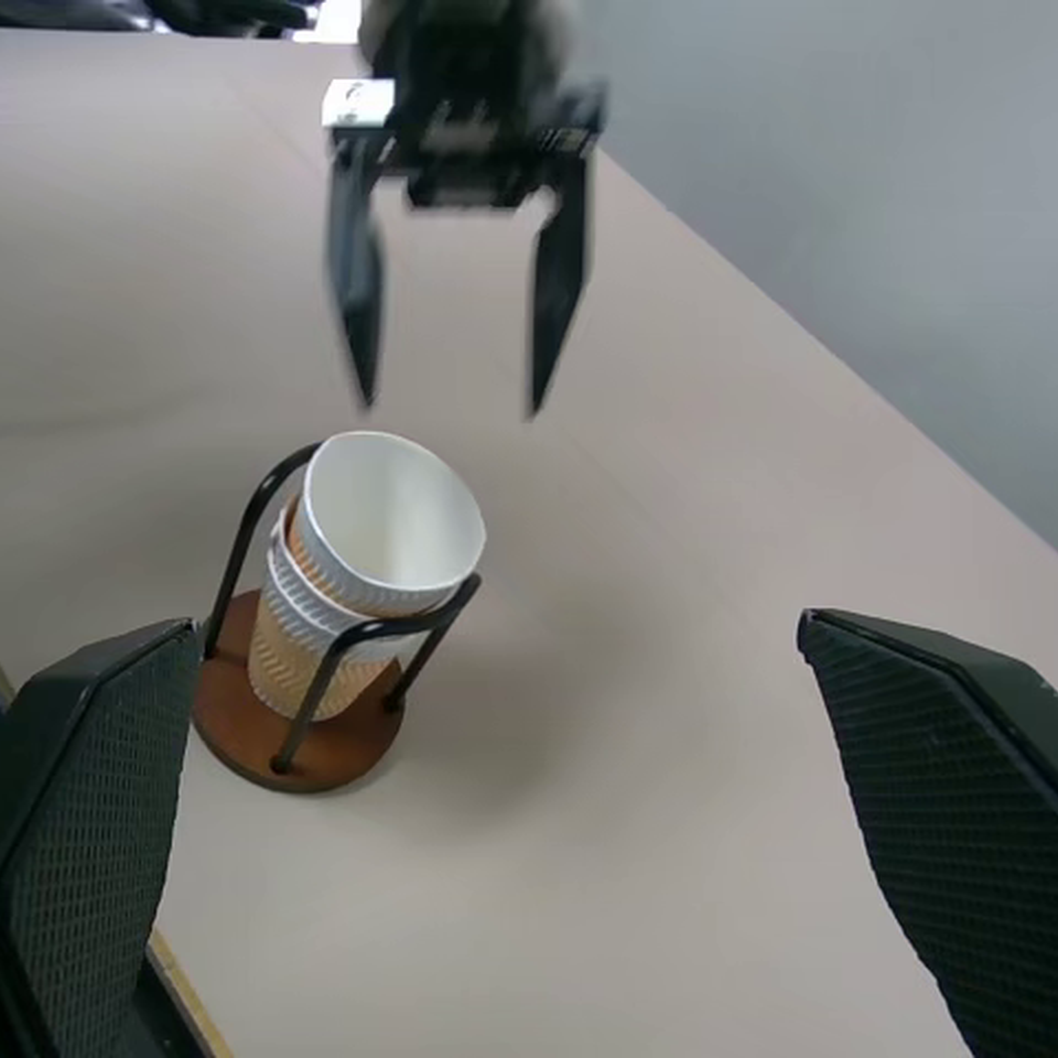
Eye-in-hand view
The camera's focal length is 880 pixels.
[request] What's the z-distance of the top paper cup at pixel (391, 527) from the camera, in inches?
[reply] Roughly 12.8 inches.
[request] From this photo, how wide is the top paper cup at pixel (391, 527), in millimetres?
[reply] About 66 millimetres across.
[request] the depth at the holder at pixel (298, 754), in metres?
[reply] Somewhere near 0.370 metres.
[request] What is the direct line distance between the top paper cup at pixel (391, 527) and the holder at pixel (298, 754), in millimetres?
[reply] Roughly 114 millimetres in a straight line.
